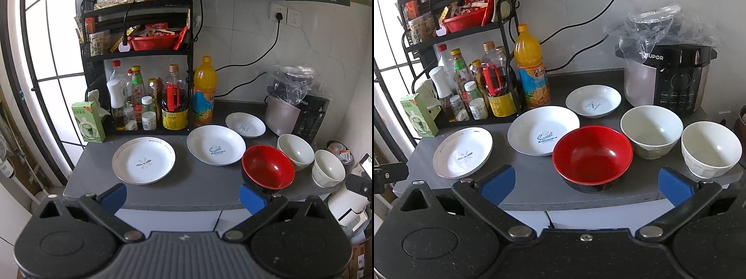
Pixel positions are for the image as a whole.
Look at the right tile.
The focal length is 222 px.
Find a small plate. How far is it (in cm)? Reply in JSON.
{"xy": [594, 101], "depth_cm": 75.4}
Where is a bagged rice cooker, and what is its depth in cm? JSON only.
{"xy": [673, 71], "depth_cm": 52.1}
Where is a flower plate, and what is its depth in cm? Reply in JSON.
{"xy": [463, 153], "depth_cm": 59.3}
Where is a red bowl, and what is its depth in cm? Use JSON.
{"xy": [592, 154], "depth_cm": 53.4}
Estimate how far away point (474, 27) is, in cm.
53.8
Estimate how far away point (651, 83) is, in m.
0.58
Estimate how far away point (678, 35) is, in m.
0.48
